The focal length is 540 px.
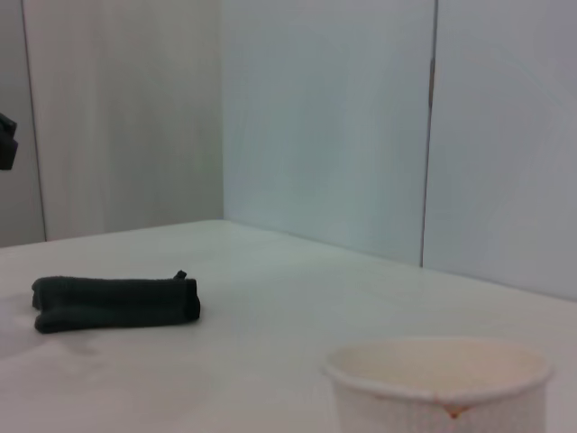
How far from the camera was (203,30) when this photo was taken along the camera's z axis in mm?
1091

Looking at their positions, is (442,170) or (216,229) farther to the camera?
(216,229)

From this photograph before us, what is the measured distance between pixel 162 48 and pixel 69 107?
1.719 ft

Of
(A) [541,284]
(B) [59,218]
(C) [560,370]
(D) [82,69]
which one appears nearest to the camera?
(C) [560,370]

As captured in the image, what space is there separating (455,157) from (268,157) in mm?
300

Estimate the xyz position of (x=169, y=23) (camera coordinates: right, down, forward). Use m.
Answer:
(-0.264, -0.414, 1.167)

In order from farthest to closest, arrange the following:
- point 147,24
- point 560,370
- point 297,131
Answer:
point 147,24 > point 297,131 > point 560,370

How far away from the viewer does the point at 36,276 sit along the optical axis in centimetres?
55.8

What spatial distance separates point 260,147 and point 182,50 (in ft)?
1.59

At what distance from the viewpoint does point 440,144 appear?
1.822 feet

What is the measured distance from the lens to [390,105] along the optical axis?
595 millimetres

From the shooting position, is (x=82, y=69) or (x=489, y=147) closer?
(x=489, y=147)

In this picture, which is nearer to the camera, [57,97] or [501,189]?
[501,189]

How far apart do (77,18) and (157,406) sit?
4.632 feet

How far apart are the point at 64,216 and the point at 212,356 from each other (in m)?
1.49

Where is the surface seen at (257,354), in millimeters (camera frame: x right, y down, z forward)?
(-26, 94, 380)

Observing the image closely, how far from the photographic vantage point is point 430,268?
0.58m

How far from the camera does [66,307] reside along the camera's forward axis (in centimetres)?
42.0

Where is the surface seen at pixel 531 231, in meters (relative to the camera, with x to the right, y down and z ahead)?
(0.214, 0.012, 0.498)

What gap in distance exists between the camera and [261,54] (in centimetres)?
75.2

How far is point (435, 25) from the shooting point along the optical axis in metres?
0.54

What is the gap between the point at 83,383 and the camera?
1.110 ft

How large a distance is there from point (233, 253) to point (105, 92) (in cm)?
93.4
